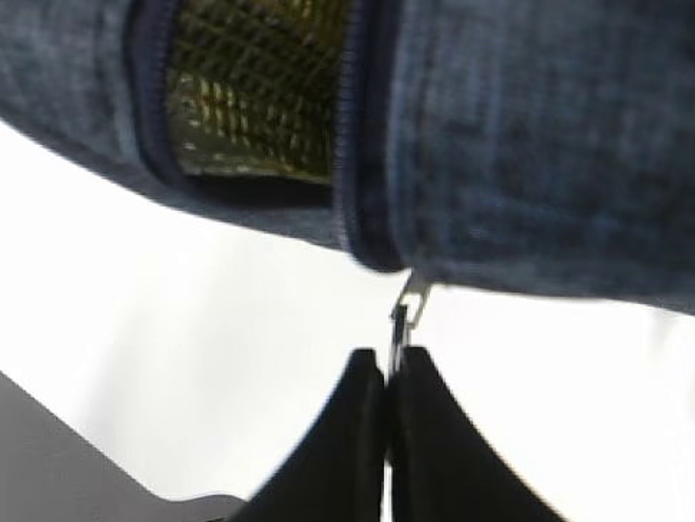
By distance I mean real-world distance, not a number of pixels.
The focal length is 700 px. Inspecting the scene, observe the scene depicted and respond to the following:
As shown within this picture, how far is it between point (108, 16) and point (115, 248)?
329 mm

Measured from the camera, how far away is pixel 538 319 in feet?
0.744

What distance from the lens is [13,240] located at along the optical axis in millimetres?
474

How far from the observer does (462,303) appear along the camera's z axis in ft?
0.807

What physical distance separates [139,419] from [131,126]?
1.010ft

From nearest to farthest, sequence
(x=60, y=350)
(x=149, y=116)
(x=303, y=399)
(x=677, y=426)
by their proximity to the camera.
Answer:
(x=149, y=116)
(x=677, y=426)
(x=303, y=399)
(x=60, y=350)

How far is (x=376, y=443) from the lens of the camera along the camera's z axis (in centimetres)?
9.1

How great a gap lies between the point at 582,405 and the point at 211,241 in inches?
7.66

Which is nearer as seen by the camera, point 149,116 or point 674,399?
point 149,116

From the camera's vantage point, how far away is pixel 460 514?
0.072 meters

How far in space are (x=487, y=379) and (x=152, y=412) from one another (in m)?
0.193

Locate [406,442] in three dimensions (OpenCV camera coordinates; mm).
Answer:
(7, 23, 88)

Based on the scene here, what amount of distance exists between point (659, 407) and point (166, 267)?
24.7 cm

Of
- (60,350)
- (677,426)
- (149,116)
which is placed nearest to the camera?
(149,116)

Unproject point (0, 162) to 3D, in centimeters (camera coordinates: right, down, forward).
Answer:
(-23.4, -6.7, 49.6)

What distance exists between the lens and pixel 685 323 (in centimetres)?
19.6

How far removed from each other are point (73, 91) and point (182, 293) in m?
0.272

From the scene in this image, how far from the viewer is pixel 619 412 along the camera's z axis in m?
0.207

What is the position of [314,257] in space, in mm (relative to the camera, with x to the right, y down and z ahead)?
(-14, -2, 296)

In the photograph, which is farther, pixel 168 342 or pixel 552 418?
pixel 168 342

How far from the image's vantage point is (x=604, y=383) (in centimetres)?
21.1

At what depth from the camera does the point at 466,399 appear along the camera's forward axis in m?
0.242

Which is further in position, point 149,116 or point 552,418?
point 552,418
